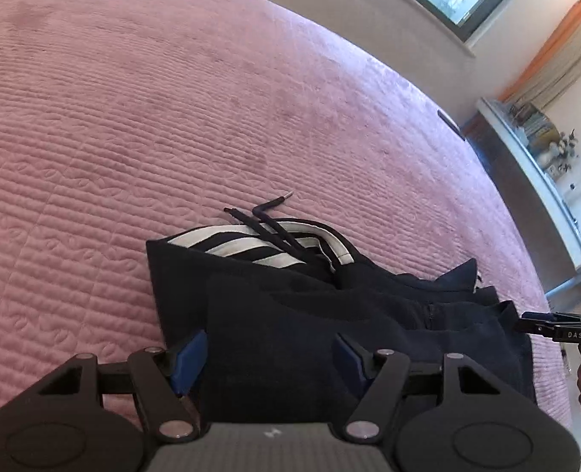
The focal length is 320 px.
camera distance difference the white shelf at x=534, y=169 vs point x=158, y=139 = 1039 mm
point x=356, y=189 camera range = 415 mm
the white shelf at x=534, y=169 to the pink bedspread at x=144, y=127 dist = 1835 mm
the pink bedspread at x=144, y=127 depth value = 290 mm
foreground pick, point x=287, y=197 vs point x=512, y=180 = Point x=287, y=197
